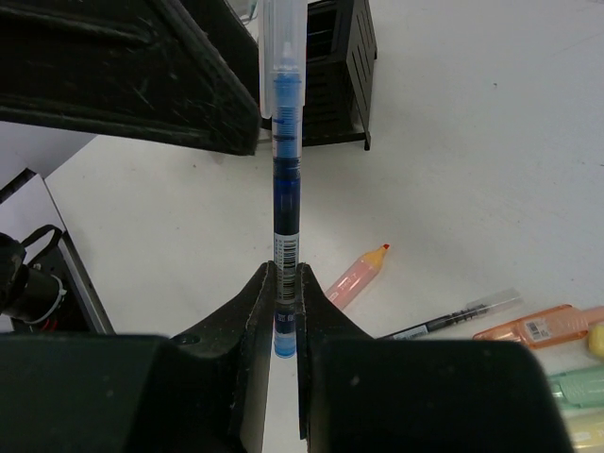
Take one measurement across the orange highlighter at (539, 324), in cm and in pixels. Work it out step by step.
Physical span: about 2.6 cm
Opposite edges: (536, 313), (545, 347)
Span in pixels = sqrt((545 - 536)^2 + (347 - 313)^2) = 35 px
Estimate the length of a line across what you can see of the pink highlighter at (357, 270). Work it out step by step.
Physical span: about 2.3 cm
Opposite edges: (352, 264), (368, 281)
Span in pixels = sqrt((368 - 352)^2 + (281 - 264)^2) = 23 px
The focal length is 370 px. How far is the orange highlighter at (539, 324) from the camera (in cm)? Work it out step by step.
Depth = focal length * physical span / span in pixels = 370 * 2.6 / 35 = 27.5 cm
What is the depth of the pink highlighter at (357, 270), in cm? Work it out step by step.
Depth = focal length * physical span / span in pixels = 370 * 2.3 / 23 = 37.0 cm
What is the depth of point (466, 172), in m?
0.39
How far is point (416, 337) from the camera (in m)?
0.33
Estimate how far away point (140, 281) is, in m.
0.47
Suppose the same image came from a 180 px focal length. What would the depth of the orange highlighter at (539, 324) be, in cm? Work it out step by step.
Depth = focal length * physical span / span in pixels = 180 * 2.6 / 35 = 13.4 cm
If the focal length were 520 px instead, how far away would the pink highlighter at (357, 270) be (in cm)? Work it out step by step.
Depth = focal length * physical span / span in pixels = 520 * 2.3 / 23 = 52.0 cm
